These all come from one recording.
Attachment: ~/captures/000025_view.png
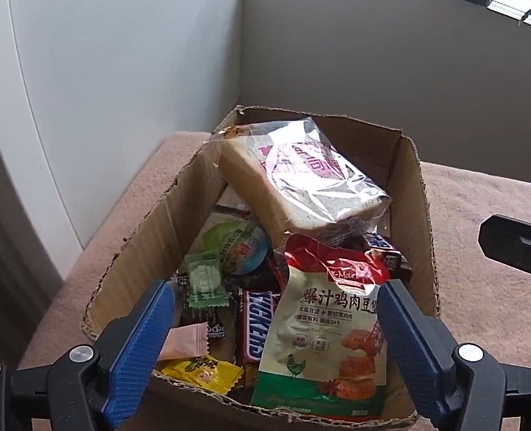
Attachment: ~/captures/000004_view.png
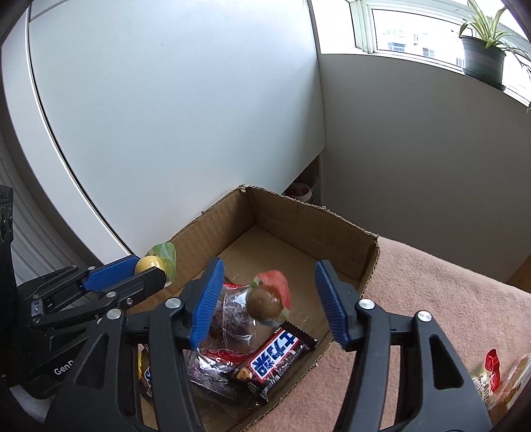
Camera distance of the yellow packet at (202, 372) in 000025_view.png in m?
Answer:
About 0.168 m
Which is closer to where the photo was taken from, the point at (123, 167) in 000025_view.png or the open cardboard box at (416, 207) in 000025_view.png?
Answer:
The open cardboard box at (416, 207) in 000025_view.png
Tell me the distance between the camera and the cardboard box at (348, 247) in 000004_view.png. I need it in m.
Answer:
About 0.175 m
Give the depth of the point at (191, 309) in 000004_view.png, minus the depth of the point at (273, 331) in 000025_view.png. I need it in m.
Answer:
-0.092 m
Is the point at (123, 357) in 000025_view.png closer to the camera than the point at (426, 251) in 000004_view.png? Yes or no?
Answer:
Yes
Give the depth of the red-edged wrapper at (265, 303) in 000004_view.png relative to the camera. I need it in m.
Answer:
About 0.128 m
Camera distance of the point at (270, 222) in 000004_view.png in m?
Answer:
About 0.243 m
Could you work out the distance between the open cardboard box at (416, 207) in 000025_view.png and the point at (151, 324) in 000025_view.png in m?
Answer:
About 0.199 m
